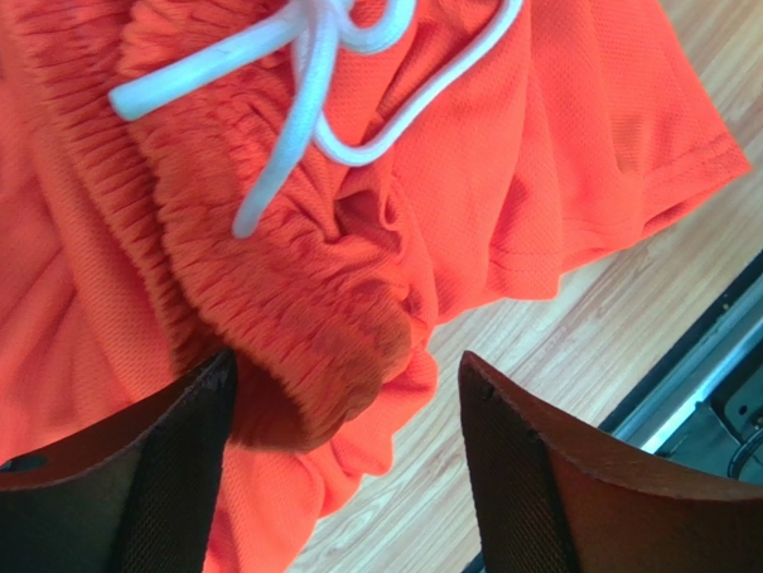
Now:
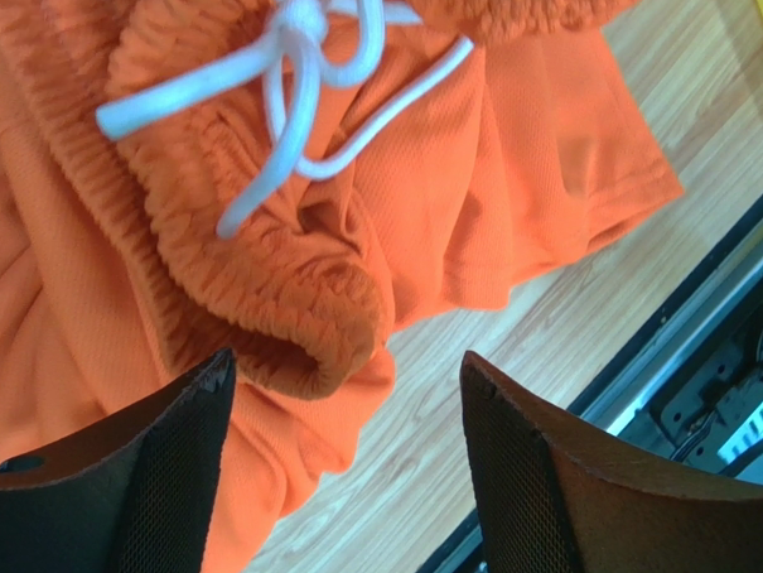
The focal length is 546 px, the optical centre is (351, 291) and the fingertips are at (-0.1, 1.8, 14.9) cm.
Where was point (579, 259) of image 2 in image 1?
[634, 243]
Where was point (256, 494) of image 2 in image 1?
[295, 493]
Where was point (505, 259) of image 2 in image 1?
[553, 245]
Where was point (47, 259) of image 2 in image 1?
[78, 259]
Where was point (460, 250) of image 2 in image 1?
[506, 237]
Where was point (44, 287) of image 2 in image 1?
[78, 288]
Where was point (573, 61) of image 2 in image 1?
[625, 28]
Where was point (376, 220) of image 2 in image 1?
[417, 208]
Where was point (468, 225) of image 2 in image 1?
[514, 210]
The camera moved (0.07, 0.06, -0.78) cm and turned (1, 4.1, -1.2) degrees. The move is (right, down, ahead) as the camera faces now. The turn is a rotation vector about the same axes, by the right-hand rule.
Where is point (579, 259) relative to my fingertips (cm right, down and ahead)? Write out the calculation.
Match in image 1: (634, 243)
Lens distortion: small
Corrected for the turn = (634, 243) rotated by (-1, -4.1, 1.2) degrees = (587, 259)
Disparity in x = 587 − 579 = 8 px, too small to triangulate
Estimated depth ≈ 26.2 cm
Right of the camera = (x − centre x) × depth / focal length = (579 − 351) × 26.2 / 546 = 10.9 cm
Down from the camera = (y − centre y) × depth / focal length = (259 − 291) × 26.2 / 546 = -1.5 cm
From the fingertips = (right, down, depth) − fingertips = (10.9, -1.5, 26.2) − (-0.1, 1.8, 14.9) = (11.0, -3.3, 11.3) cm
Between the fingers? no
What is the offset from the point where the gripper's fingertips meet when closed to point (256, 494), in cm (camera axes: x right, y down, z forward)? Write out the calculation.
Match in image 1: (295, 493)
Lens distortion: small
Corrected for the turn = (295, 493) rotated by (-1, -4.1, 1.2) degrees = (250, 504)
Disparity in y = 504 − 494 = 10 px
Pixels from centre = 504 − 291 = 213 px
Depth = (focal length × move down − pixels from centre × move ahead) / disparity = (546 × 0.06 − 213 × (-0.78)) / 10 = (32.76 − (-166.14)) / 10 = 198.9 / 10 = 19.9 cm
Right of the camera = (x − centre x) × depth / focal length = (256 − 351) × 19.9 / 546 = -3.5 cm
Down from the camera = (y − centre y) × depth / focal length = (494 − 291) × 19.9 / 546 = 7.4 cm
From the fingertips = (right, down, depth) − fingertips = (-3.5, 7.4, 19.9) − (-0.1, 1.8, 14.9) = (-3.4, 5.6, 5.0) cm
Between the fingers? no
